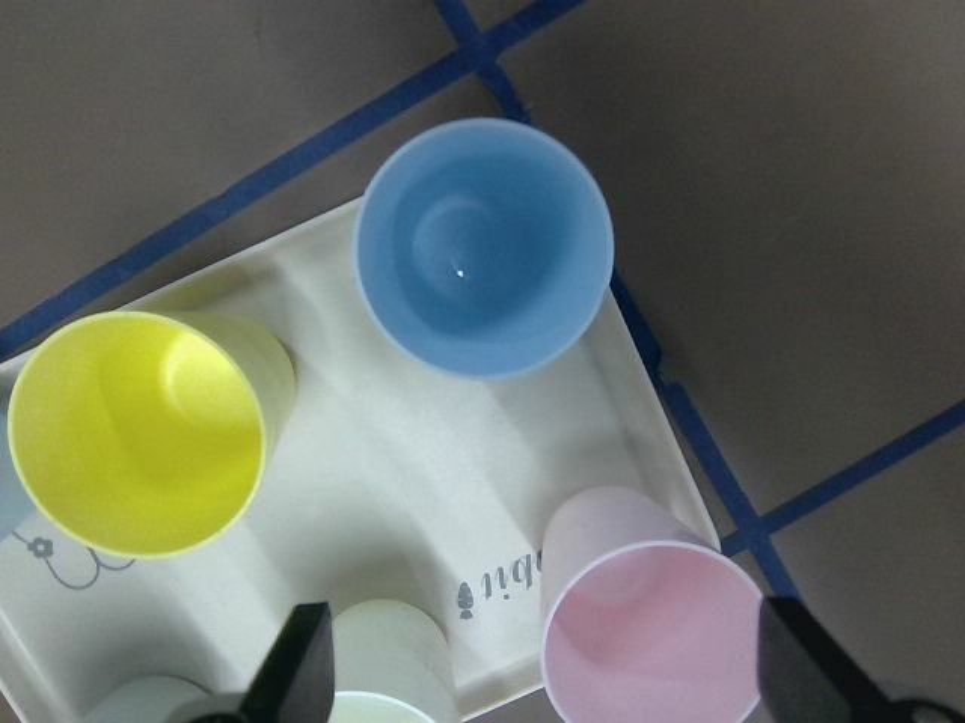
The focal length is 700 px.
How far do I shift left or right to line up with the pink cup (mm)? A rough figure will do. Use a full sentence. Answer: For the fingers to line up with the pink cup, the hand should shift 54 millimeters to the right.
